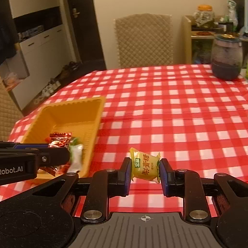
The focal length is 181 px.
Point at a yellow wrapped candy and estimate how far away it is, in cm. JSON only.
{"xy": [145, 167], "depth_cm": 13.9}
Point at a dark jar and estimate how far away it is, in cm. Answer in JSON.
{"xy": [227, 58], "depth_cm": 59.3}
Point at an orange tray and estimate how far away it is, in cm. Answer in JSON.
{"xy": [68, 106], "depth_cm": 50.6}
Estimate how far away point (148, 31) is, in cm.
123.4
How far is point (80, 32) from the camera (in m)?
3.010
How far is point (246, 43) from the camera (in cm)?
114.7
